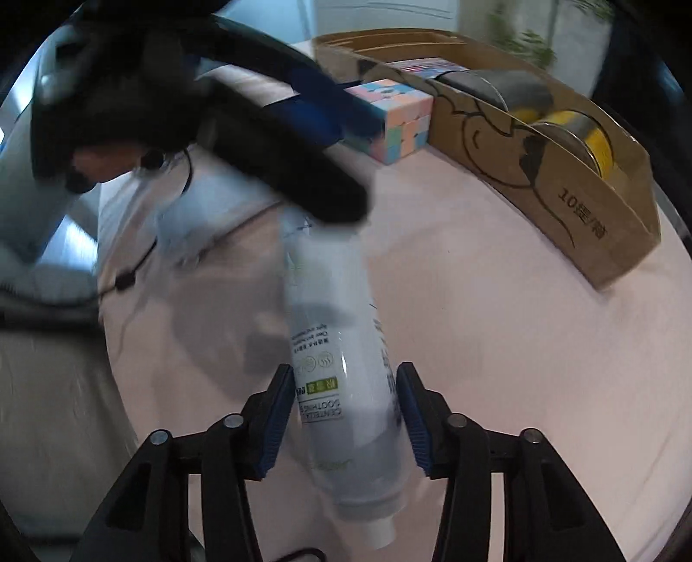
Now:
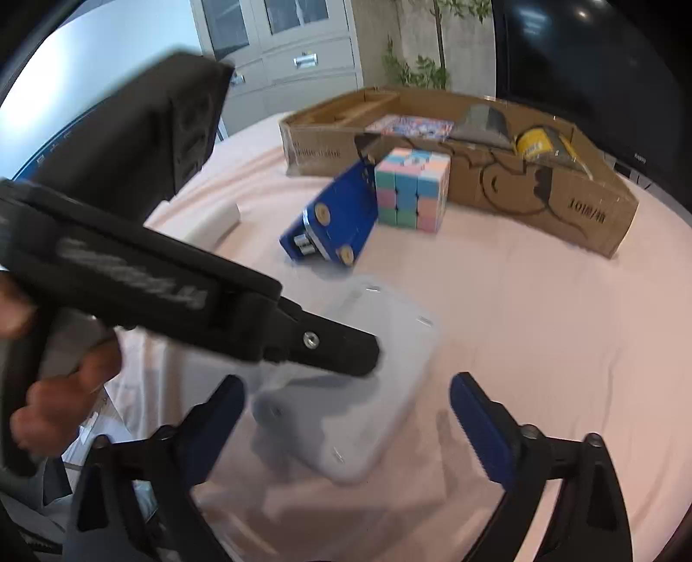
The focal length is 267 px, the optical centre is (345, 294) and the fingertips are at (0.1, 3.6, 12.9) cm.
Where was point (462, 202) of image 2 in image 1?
[440, 149]
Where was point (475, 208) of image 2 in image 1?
[453, 159]
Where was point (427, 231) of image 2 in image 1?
[377, 160]
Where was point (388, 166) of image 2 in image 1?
[358, 89]
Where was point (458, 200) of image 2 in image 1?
[437, 145]
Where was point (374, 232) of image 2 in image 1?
[333, 148]
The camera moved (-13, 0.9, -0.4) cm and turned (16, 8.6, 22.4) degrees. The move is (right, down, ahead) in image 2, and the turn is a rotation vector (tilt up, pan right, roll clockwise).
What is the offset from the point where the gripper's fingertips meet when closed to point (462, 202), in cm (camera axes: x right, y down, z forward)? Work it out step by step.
Same point in image 1: (440, 149)
Lens distortion: too large to triangulate
Estimated depth ≈ 28.3 cm
Right of the camera ≈ 13.9 cm
Down from the camera ≈ -11.0 cm
Offset = (right, down, depth) − fingertips = (13.9, -11.0, 28.3) − (0.1, 3.6, 12.9) = (13.8, -14.6, 15.4) cm
Between the fingers? no
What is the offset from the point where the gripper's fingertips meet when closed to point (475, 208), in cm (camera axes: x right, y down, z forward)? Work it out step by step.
Same point in image 1: (453, 159)
Lens distortion: too large to triangulate
Estimated depth ≈ 27.5 cm
Right of the camera ≈ 15.4 cm
Down from the camera ≈ -10.1 cm
Offset = (right, down, depth) − fingertips = (15.4, -10.1, 27.5) − (0.1, 3.6, 12.9) = (15.3, -13.7, 14.6) cm
Between the fingers? no
